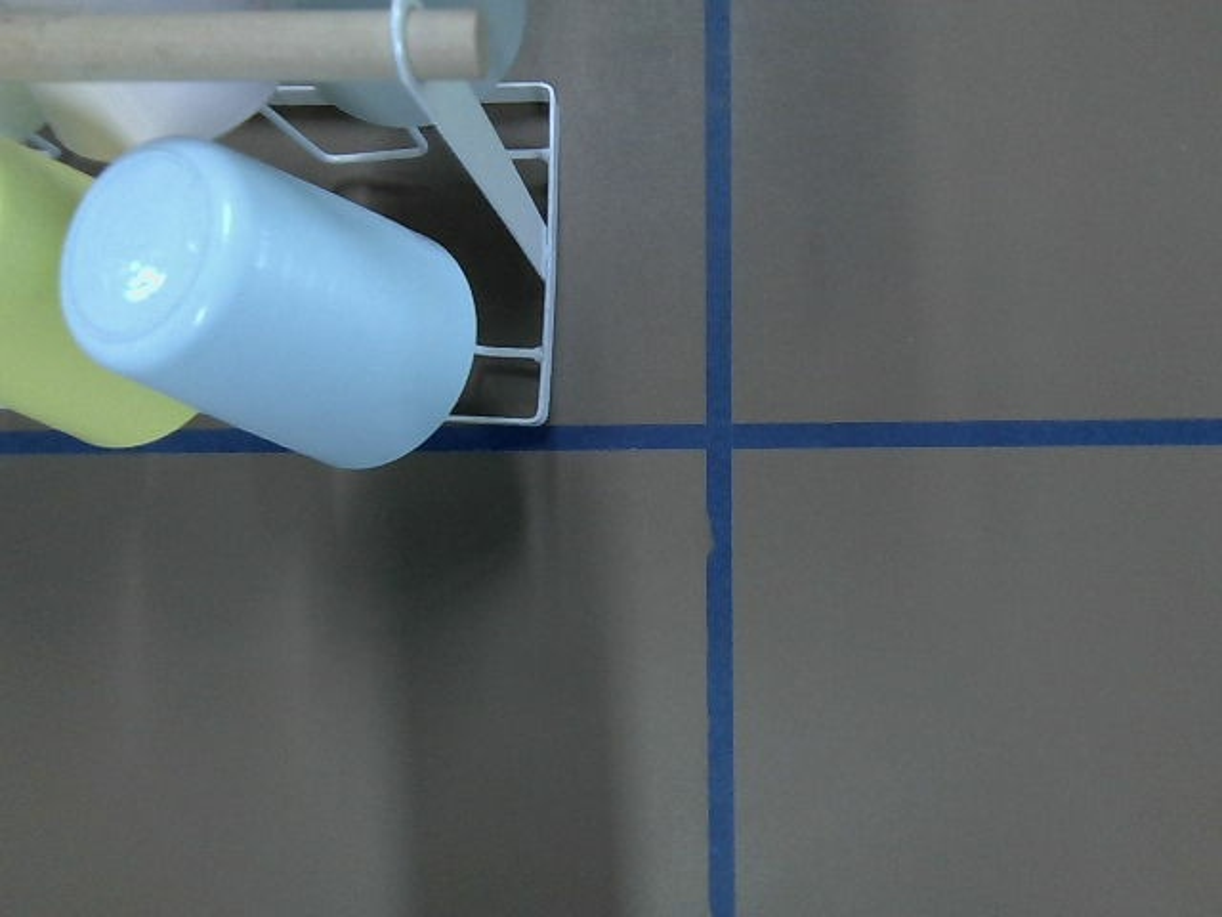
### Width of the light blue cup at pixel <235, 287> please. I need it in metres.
I'd estimate 0.061 metres.

